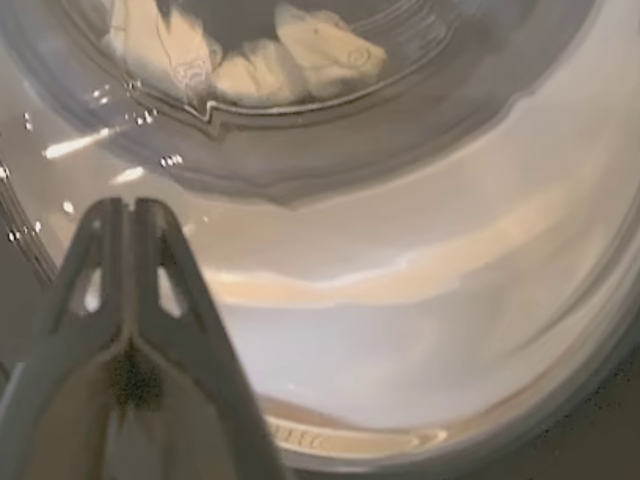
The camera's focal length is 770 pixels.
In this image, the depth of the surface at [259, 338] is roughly 51.7 cm.
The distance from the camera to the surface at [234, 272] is 50.1 cm.
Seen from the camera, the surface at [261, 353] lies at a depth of 52.5 cm.
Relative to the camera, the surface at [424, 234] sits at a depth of 49.3 cm.
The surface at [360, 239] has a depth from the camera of 49.6 cm.
